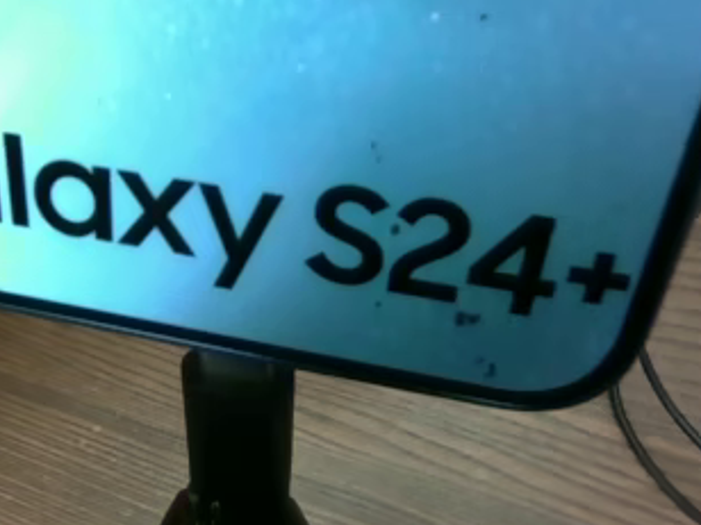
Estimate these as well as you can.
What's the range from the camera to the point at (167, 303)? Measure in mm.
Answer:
65 millimetres
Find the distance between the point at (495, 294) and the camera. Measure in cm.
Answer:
6.2 centimetres
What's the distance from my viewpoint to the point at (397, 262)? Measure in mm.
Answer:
62 millimetres
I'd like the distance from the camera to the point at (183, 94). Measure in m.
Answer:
0.056 metres
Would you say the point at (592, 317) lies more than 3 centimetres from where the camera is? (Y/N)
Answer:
Y
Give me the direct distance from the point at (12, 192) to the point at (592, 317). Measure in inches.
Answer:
2.0 inches
